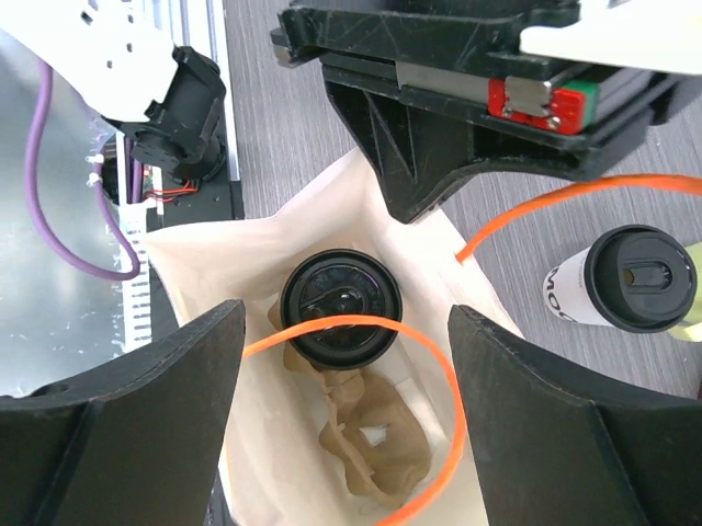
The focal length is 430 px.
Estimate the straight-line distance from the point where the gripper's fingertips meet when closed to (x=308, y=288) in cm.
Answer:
13.6

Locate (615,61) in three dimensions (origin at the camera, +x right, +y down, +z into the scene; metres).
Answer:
(0.041, -0.031, 0.066)

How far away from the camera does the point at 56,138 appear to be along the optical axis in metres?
0.456

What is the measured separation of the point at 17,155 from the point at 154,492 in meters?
0.510

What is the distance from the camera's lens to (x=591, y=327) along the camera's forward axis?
1.459ft

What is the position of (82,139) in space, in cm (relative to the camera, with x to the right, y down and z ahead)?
(-29.0, -13.2, 45.7)

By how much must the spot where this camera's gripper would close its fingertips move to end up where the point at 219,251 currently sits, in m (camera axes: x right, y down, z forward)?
(-0.062, -0.023, 0.060)

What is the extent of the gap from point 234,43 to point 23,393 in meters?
0.425

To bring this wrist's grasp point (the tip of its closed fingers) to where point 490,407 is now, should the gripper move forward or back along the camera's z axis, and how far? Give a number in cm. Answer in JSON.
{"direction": "back", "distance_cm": 4.4}

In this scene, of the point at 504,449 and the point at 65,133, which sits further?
the point at 65,133

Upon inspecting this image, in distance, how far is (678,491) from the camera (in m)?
0.050

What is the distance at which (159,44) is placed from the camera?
29.7 centimetres

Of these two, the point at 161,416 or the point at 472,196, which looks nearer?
the point at 161,416

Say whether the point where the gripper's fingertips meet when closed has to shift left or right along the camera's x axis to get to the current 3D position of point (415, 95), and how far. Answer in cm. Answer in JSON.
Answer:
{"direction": "right", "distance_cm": 1.8}

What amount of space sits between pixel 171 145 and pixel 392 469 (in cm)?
32.4

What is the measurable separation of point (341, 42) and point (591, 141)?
6.7 cm

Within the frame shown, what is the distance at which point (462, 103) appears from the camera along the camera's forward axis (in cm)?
9.5

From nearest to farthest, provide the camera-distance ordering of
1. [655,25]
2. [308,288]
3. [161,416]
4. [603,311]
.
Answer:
[655,25] < [161,416] < [308,288] < [603,311]

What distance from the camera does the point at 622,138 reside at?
0.088 m

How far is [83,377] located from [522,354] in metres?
0.091

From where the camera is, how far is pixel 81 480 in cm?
6.3

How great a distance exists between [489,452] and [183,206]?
41.2 centimetres

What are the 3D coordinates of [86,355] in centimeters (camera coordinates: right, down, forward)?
(-26.1, 9.1, 41.7)

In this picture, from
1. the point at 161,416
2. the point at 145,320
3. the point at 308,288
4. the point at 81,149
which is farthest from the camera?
the point at 81,149

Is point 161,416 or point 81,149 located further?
point 81,149

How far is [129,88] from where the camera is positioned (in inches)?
11.37

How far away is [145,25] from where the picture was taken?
11.35 inches
